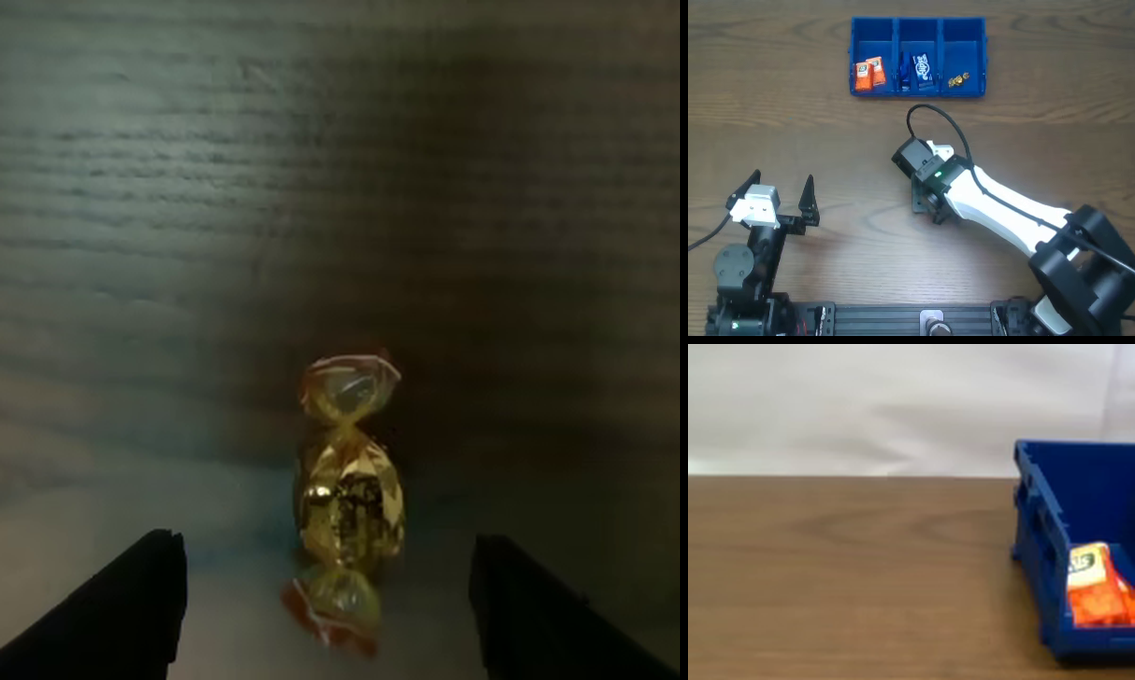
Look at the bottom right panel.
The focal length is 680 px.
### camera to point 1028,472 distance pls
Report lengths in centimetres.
41.6

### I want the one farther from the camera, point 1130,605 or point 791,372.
point 791,372

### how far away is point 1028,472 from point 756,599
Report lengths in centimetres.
18.7

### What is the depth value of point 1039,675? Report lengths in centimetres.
37.3

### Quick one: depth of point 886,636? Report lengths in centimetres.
39.9

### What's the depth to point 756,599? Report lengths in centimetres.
43.1

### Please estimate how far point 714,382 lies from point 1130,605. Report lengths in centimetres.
37.0

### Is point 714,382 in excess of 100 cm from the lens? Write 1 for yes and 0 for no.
0

